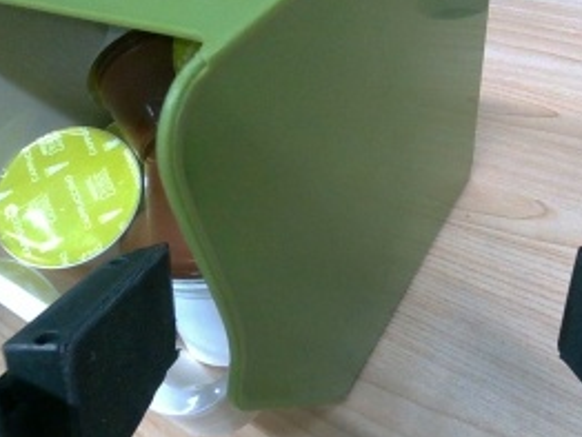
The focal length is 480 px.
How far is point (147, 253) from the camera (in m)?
0.080
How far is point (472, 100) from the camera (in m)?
0.178
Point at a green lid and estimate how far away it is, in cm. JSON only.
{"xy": [65, 198], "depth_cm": 16.4}
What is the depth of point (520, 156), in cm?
22.1
